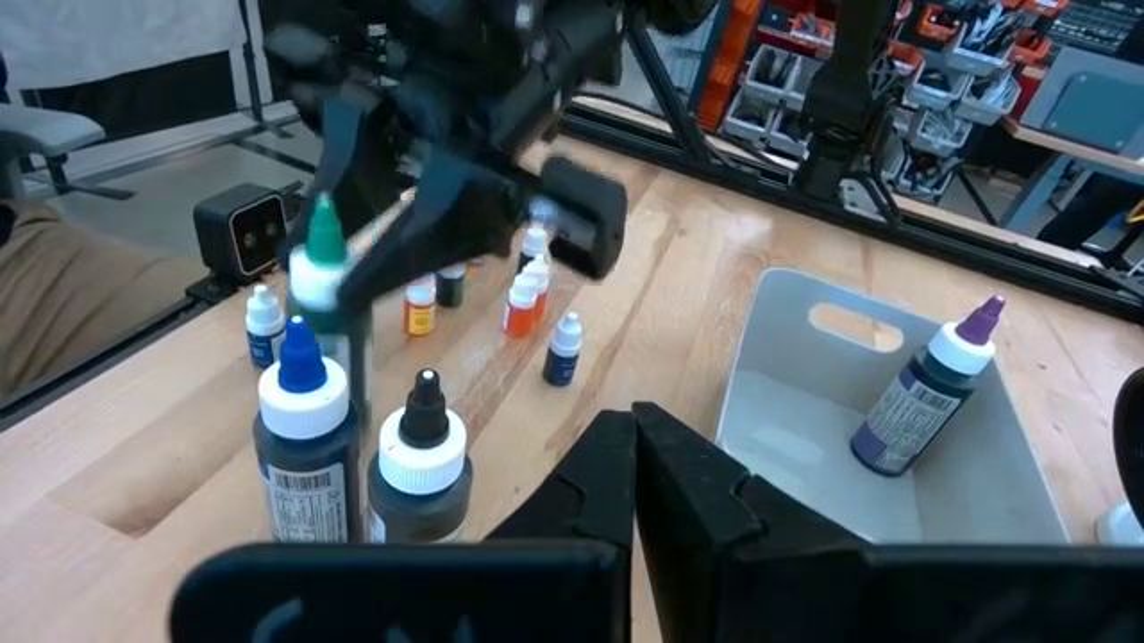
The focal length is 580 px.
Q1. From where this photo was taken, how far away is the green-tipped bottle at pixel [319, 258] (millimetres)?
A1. Its depth is about 221 millimetres.

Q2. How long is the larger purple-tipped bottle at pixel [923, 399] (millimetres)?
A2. Around 119 millimetres, longest side.

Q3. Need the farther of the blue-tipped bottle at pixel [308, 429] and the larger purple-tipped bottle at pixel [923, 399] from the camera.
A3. The larger purple-tipped bottle lies farther out.

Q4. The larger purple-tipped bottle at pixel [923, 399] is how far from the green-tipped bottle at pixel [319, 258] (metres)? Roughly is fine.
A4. About 0.30 metres apart.

